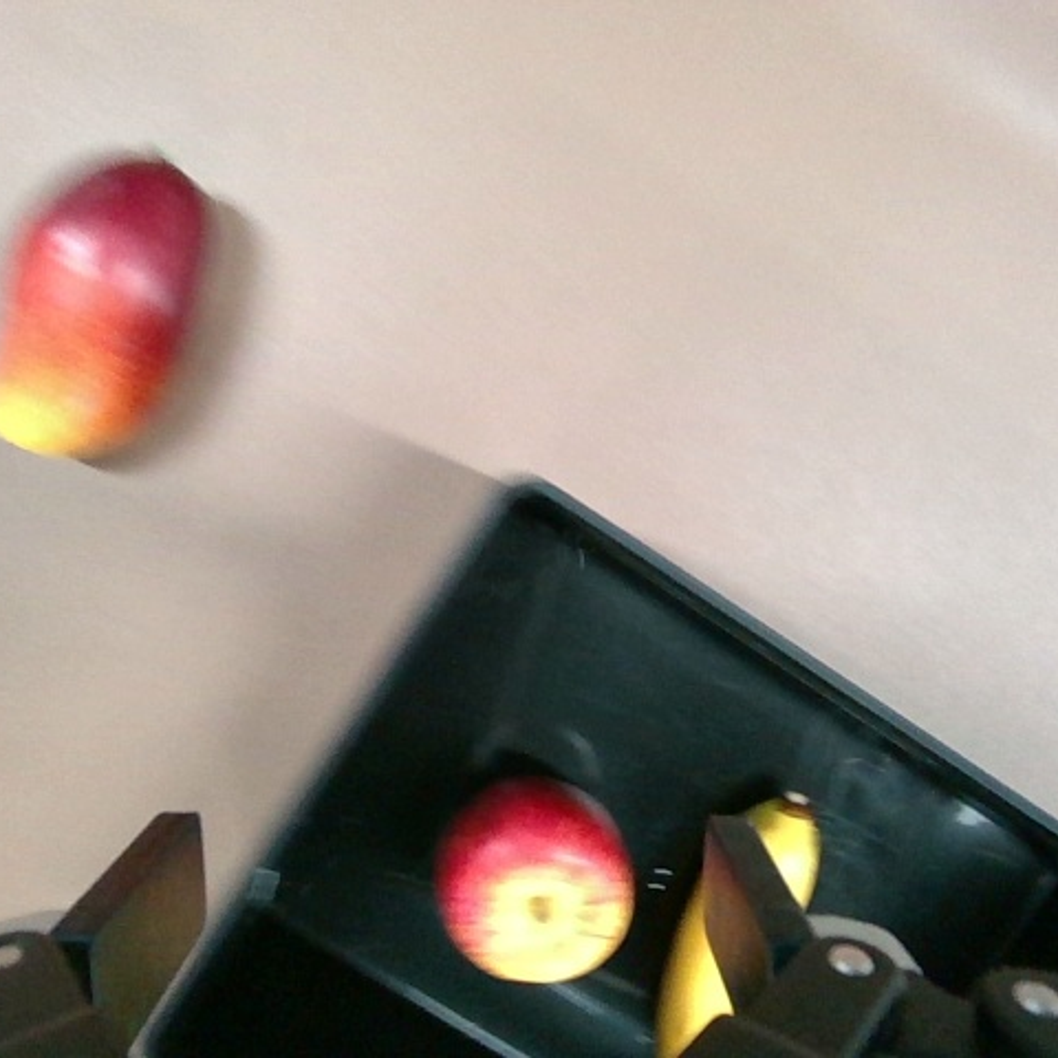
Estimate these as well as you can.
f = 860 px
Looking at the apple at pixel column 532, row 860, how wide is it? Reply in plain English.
Something like 7.4cm.
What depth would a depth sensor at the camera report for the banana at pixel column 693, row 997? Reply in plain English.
The banana at pixel column 693, row 997 sits about 33.0cm away.
